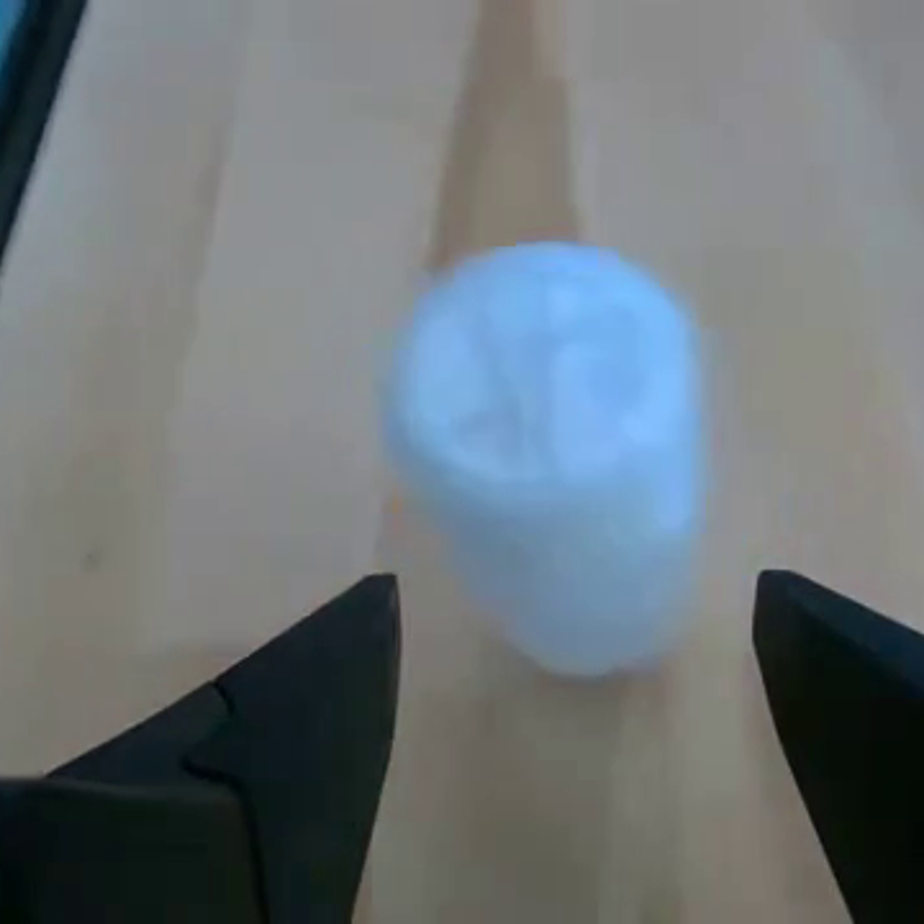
The left-right offset of the upright white plastic bottle seen at 547,450 with respect to the end effector is 7 mm left.
Aligning the fingers with the upright white plastic bottle seen at 547,450, as seen in the wrist camera, takes a vertical move of 27 mm up.
The upright white plastic bottle seen at 547,450 has a depth from the camera of 86 mm.
